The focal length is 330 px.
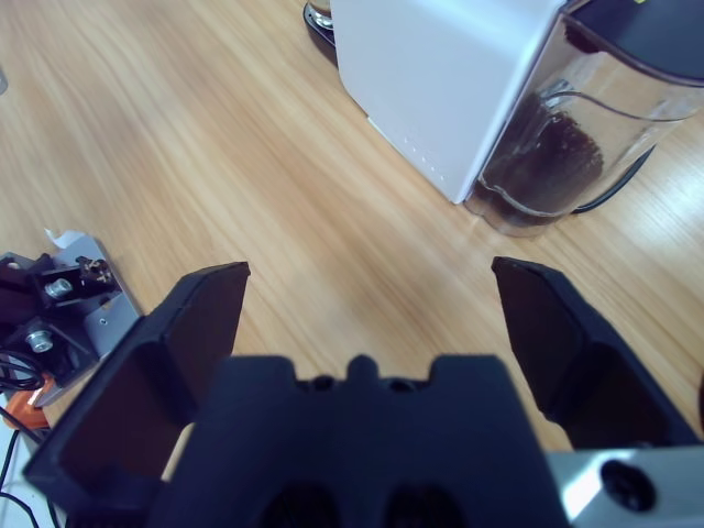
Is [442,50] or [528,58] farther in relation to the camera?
[442,50]

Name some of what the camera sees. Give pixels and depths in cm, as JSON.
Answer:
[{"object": "smoky translucent plastic tank", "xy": [573, 133], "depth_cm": 16.8}]

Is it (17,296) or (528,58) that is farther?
(17,296)

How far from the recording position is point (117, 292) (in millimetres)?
268

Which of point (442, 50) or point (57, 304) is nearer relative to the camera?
point (442, 50)

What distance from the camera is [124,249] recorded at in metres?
0.29

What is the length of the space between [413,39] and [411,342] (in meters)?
0.21

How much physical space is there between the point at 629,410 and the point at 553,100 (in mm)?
156

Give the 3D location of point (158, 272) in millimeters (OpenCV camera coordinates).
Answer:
(-176, -6, 284)

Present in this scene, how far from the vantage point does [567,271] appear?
269 millimetres

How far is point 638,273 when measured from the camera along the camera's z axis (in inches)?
10.46

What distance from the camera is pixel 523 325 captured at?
0.331 feet

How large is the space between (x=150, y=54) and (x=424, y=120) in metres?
0.33

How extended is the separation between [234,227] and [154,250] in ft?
0.24

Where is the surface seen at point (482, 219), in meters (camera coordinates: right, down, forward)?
(0.106, -0.052, 0.284)

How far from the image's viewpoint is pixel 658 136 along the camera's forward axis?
15.6 centimetres

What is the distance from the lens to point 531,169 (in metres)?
0.20

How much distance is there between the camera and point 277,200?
0.30m
